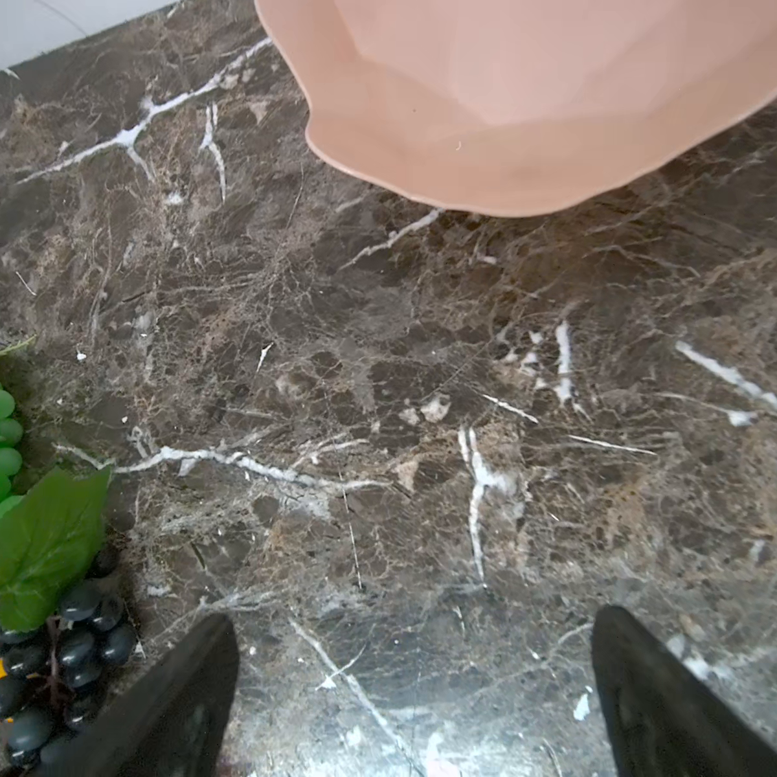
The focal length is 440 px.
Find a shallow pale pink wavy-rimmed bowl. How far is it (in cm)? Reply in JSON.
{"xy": [488, 106], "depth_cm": 25.5}
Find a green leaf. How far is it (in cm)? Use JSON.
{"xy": [39, 546], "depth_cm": 20.0}
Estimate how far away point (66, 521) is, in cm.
21.0
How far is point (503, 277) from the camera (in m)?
0.238
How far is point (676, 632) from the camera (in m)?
0.197
